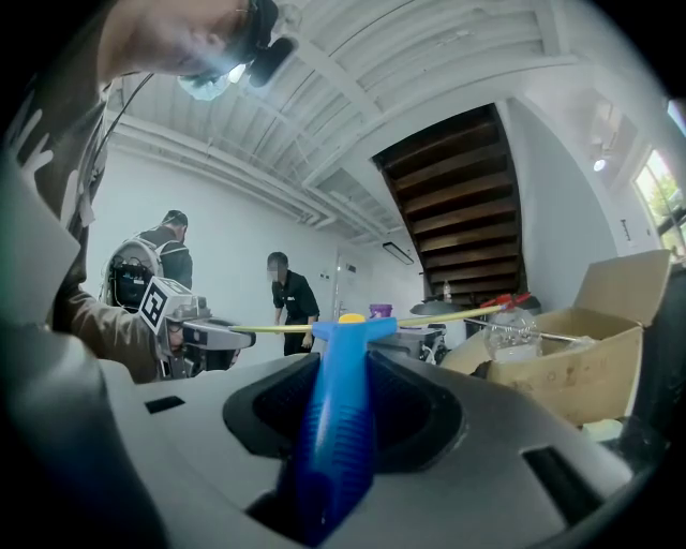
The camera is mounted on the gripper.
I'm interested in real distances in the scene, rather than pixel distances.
distance between the point at [372, 266] and the point at [362, 283]: 0.53 m
distance between the point at [382, 305] and the point at [210, 233]: 1.93 m
distance between the point at [336, 227] and the point at [434, 246]: 1.74 m
the point at [210, 233] distance from viewpoint: 1.50 m
